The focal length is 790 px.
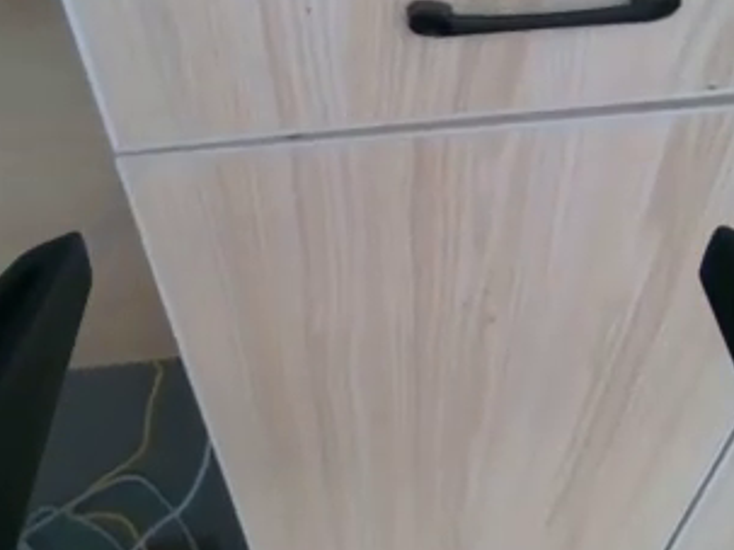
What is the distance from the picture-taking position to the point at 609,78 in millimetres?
432

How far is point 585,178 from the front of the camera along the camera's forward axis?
0.49 metres

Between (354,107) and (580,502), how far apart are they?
585 millimetres

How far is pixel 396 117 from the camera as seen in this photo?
0.43m

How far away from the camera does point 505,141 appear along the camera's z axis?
0.46 meters

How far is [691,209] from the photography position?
521 mm

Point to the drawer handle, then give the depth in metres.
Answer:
[543, 18], 0.384 metres

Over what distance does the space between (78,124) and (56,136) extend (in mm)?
37

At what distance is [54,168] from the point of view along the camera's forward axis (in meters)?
1.07

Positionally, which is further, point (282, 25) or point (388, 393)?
point (388, 393)

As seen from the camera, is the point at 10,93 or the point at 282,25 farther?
the point at 10,93

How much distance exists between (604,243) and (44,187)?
2.722 ft

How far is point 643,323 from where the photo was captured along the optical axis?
0.61 m

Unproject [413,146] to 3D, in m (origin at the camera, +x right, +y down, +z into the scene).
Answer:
(0.026, -0.072, 0.449)

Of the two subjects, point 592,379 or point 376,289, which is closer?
point 376,289

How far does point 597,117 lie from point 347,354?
0.25m

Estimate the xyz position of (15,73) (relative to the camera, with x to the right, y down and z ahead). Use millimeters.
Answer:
(-429, -245, 961)

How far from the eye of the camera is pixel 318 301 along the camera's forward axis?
1.767 ft
